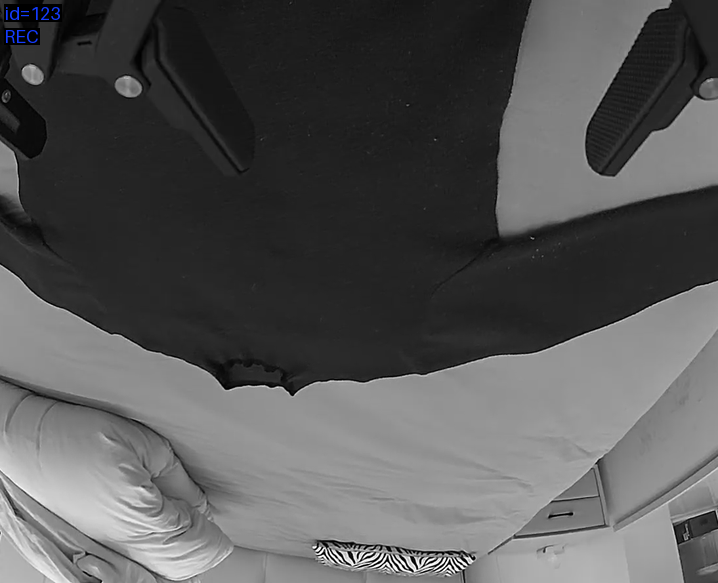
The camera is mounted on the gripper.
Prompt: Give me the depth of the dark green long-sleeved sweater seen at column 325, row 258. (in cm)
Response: 31.1 cm

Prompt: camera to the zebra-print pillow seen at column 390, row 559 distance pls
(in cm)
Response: 120.3 cm

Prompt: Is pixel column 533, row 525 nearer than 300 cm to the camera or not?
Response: Yep

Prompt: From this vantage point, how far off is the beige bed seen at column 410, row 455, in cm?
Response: 56.9 cm

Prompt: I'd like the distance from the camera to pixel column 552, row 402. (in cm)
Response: 43.4 cm

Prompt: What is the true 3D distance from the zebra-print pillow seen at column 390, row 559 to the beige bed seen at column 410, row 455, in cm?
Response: 95.2 cm

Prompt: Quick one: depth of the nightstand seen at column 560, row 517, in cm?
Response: 134.8 cm

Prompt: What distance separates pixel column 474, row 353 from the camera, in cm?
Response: 37.4 cm

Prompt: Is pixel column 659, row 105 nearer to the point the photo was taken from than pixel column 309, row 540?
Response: Yep

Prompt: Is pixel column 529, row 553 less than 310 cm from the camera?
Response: Yep

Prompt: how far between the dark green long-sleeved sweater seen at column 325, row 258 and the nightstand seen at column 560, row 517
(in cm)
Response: 167.6 cm

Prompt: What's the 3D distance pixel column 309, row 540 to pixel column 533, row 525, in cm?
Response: 91.4 cm

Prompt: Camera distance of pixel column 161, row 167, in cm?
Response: 27.3 cm

